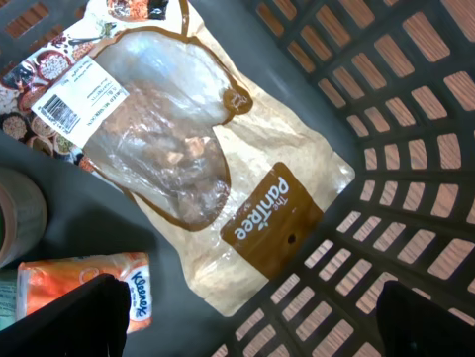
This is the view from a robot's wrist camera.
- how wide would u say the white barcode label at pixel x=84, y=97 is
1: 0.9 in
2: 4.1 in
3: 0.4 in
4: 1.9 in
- 4
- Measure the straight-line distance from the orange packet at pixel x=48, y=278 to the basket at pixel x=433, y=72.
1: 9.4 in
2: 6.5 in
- 1
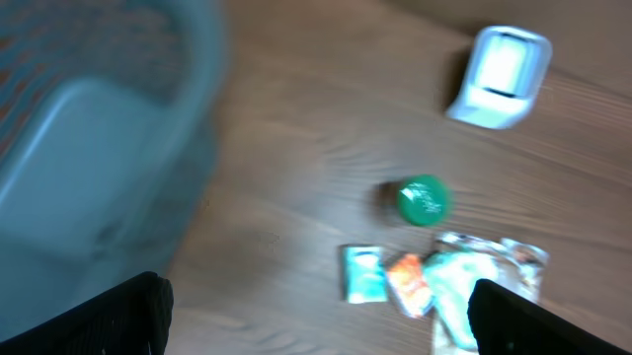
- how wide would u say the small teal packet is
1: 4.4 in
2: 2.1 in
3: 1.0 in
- 2
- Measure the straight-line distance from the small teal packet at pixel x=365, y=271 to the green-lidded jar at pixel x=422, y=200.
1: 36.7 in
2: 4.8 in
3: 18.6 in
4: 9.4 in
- 2
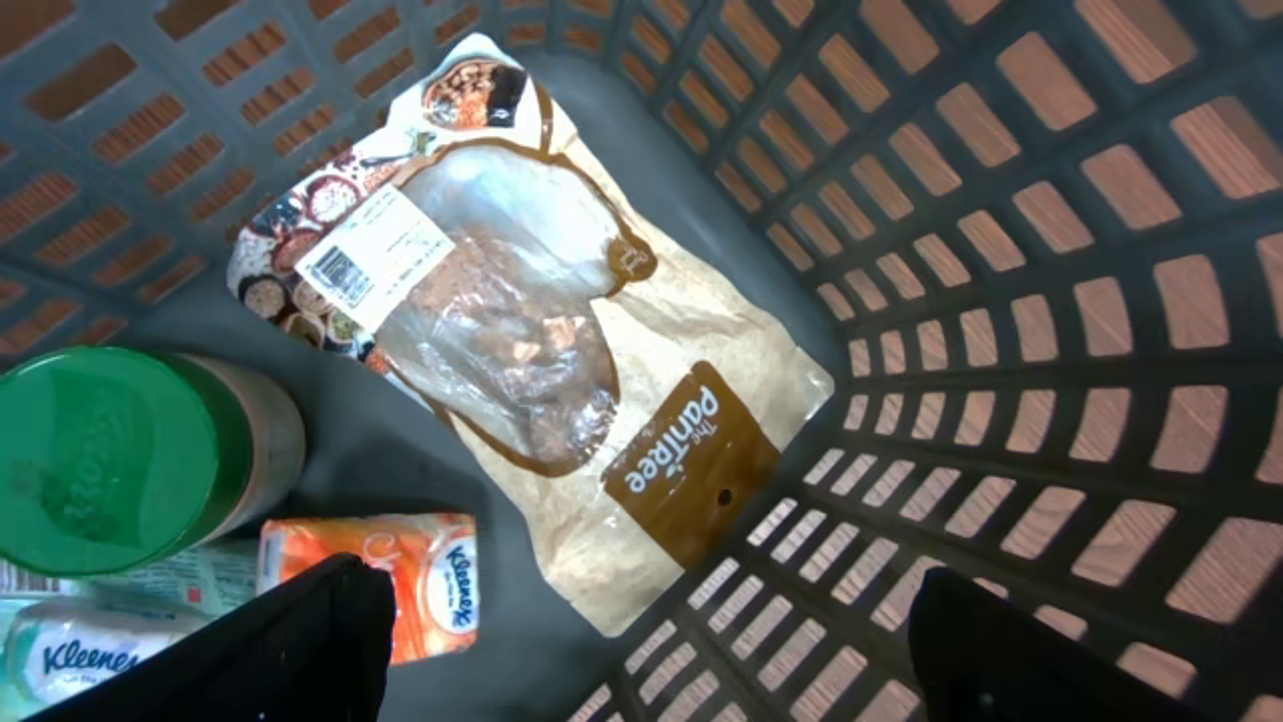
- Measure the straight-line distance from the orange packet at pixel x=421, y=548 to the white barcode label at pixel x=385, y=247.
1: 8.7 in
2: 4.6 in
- 2
